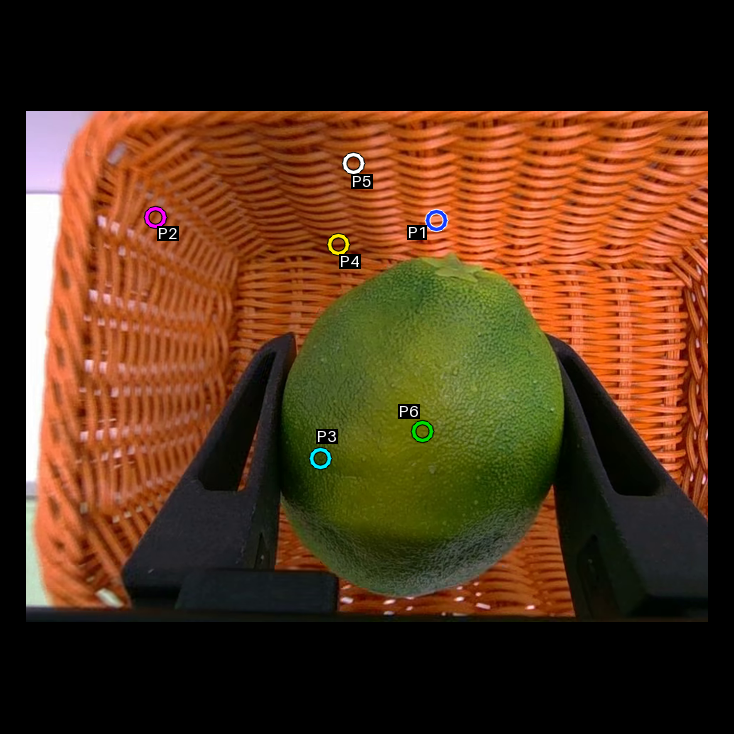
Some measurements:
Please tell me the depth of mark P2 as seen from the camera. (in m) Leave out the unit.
0.184
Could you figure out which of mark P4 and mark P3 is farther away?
mark P4
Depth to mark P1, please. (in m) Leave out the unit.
0.205
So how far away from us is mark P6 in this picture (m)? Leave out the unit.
0.084
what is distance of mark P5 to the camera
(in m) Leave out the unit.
0.176
